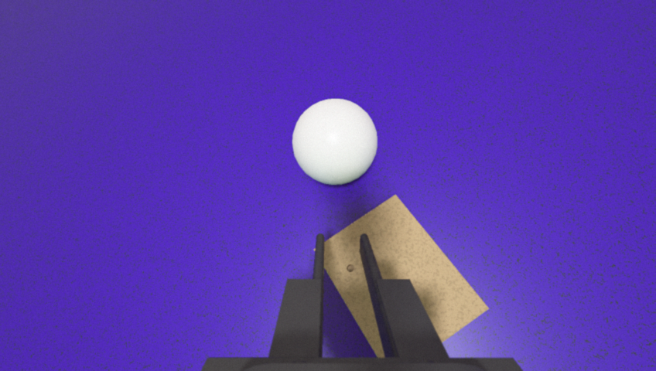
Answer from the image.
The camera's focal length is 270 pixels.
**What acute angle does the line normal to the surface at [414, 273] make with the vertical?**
0 deg

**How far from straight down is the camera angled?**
24 deg

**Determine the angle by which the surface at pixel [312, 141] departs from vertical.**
55 deg

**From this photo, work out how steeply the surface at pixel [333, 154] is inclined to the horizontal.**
48 deg

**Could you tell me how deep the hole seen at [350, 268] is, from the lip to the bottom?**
0.6 cm

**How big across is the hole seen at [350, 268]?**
0.5 cm

